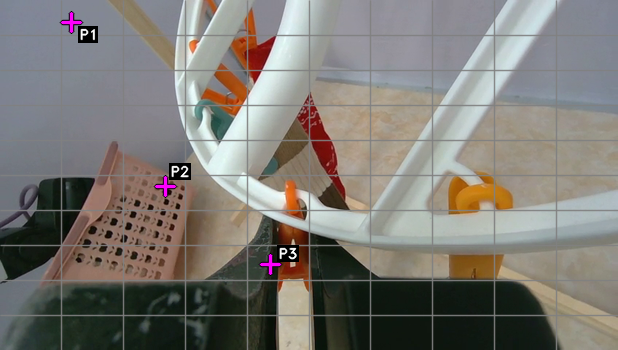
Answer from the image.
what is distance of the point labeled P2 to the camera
It's about 62.0 cm away.

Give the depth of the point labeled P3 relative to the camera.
That's 9.1 cm.

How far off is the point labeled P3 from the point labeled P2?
I get 59.6 cm.

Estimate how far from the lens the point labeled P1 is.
Its depth is about 61.1 cm.

